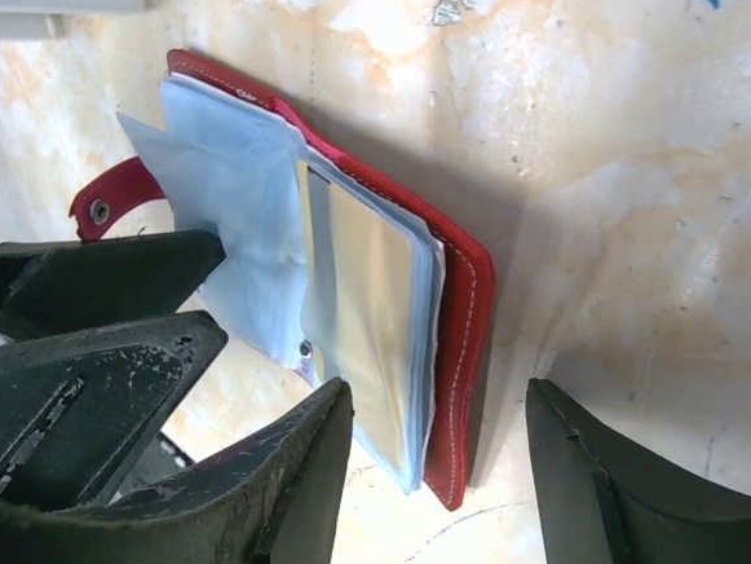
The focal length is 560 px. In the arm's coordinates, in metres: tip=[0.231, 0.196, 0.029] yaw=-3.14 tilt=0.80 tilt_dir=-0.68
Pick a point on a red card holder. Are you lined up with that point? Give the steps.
Red card holder: pixel (123, 189)
Going straight down, the gripper lands at: (459, 375)
Offset right in the picture ≈ -0.149 m
Offset up in the picture ≈ 0.034 m
Picture right, in the arm's axes = (cos(yaw), sin(yaw)) = (cos(-3.14), sin(-3.14)) = (-1.000, -0.002)
Picture up, in the arm's axes = (-sin(yaw), cos(yaw)) = (0.002, -1.000)
Move = offset right × picture right + offset up × picture up = -0.149 × (-1.000, -0.002) + 0.034 × (0.002, -1.000) = (0.149, -0.034) m
New position = tip + move = (0.231, 0.196) + (0.149, -0.034) = (0.380, 0.162) m
Distance to move = √(0.149² + (-0.034)²) = 0.153 m
Lined up (within 0.02 m)? 0.153 ≥ 0.02, so no
